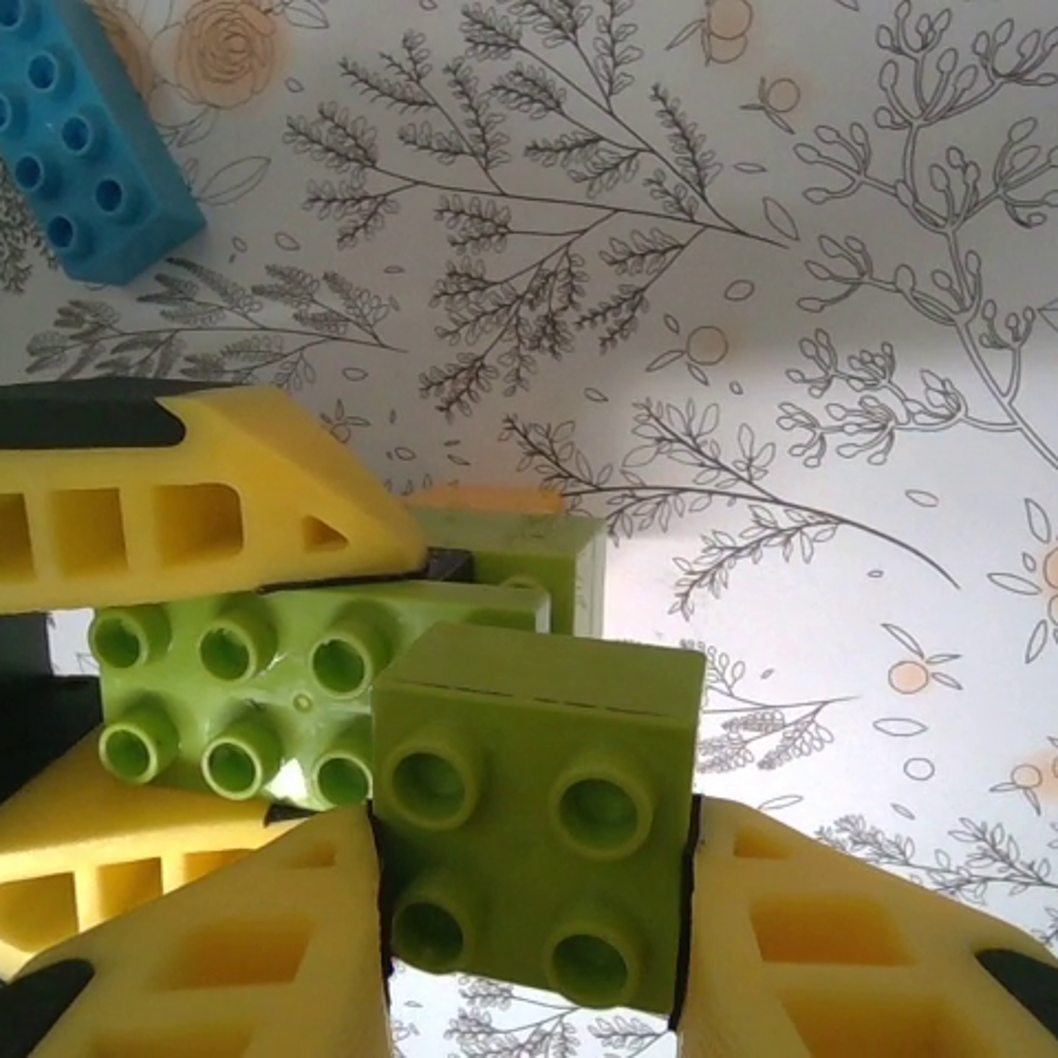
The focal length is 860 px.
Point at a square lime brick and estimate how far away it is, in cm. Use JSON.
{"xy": [541, 812], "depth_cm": 8.0}
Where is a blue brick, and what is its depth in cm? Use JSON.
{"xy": [73, 133], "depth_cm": 20.0}
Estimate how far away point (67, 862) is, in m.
0.110
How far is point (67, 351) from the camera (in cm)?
23.5
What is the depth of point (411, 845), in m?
0.085
